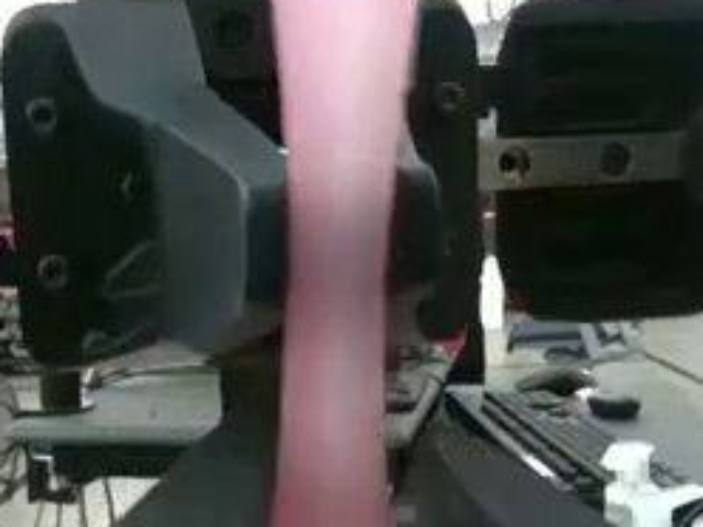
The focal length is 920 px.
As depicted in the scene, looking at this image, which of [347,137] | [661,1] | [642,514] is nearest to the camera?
[347,137]

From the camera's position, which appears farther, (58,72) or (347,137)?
(58,72)

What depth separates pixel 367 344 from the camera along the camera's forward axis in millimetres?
95

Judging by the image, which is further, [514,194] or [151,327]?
[514,194]

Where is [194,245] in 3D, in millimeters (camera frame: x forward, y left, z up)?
(109, 19, 2)

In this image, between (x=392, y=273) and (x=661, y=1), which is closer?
(x=392, y=273)

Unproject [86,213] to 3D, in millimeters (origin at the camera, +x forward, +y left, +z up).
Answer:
(141, 42, 8)

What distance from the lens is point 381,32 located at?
91 millimetres

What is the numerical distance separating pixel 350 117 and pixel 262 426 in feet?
0.12

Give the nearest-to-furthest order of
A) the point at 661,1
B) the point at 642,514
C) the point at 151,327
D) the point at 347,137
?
the point at 347,137 < the point at 151,327 < the point at 661,1 < the point at 642,514

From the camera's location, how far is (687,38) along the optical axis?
0.18 meters

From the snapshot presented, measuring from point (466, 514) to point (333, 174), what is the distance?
1.37 inches

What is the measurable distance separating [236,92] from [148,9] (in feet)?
0.09

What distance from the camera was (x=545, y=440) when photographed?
101.9 centimetres

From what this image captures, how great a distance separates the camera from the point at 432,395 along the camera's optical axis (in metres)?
1.08

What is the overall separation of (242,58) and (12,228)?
51 millimetres

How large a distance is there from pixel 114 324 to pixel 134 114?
3.7 cm

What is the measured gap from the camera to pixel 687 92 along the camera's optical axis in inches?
7.33

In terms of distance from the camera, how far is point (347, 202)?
0.09 meters

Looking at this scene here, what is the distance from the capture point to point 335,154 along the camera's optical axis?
0.09 meters

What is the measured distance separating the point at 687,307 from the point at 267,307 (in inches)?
4.35

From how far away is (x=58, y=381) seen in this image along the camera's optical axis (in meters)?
1.05

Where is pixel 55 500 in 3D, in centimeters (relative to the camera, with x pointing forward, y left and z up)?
(105.7, 35.4, -28.2)
